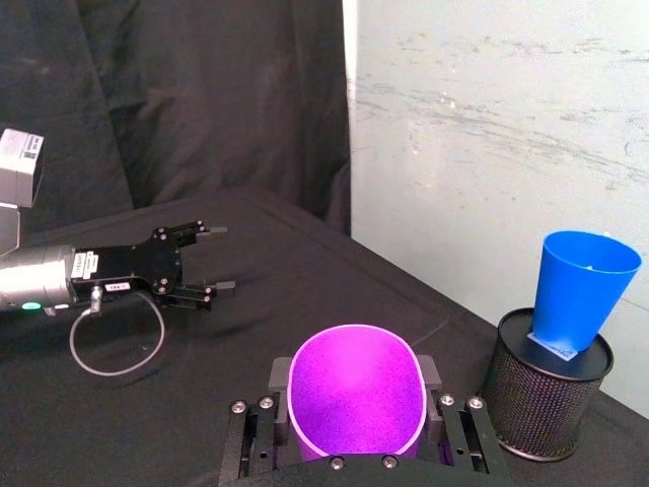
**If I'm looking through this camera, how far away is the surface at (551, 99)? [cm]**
That's 60.1 cm.

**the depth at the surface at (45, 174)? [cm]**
68.9 cm or so.

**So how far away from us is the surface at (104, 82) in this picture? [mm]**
Roughly 687 mm from the viewpoint.

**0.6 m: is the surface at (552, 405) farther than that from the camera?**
No

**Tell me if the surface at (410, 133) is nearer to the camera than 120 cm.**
Yes

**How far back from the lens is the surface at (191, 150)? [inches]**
Estimated at 32.2 in.

